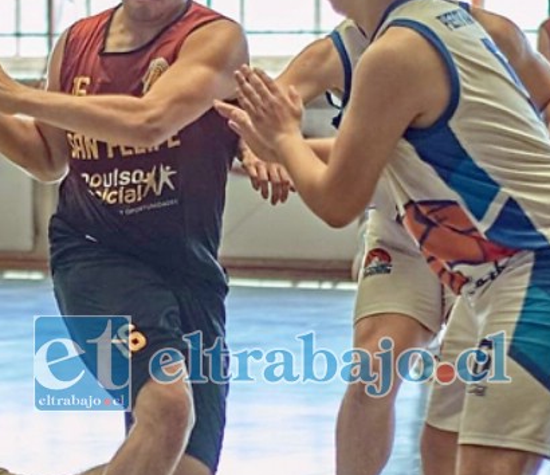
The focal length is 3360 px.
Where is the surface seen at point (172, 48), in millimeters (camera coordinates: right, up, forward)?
(-259, 476, 8489)

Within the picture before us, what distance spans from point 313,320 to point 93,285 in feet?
44.3

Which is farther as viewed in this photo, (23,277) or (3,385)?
(23,277)

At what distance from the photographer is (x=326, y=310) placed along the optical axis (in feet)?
75.6

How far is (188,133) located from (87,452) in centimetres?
477

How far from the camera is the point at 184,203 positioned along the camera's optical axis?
27.7ft

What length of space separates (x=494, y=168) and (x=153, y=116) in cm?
135

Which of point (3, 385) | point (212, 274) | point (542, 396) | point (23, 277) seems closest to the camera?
point (542, 396)

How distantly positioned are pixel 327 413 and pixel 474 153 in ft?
26.7

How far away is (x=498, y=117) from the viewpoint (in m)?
6.95

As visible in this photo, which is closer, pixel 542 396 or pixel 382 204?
pixel 542 396

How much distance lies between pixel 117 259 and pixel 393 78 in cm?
179

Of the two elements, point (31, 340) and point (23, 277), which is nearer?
point (31, 340)

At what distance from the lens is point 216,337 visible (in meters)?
8.53

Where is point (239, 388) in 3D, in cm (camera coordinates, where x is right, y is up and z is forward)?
(-17, -74, 1654)

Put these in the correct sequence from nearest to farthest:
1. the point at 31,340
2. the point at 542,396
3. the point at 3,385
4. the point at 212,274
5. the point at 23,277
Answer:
1. the point at 542,396
2. the point at 212,274
3. the point at 3,385
4. the point at 31,340
5. the point at 23,277

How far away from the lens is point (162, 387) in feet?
26.2

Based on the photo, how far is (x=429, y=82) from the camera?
6.86 m

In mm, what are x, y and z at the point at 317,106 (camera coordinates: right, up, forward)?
(352, 1089, 27983)

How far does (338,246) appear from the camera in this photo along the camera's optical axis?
28.3 m

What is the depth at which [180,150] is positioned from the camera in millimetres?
8489

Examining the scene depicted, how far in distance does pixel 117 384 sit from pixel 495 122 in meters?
1.70

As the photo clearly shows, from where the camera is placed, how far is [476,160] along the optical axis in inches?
273
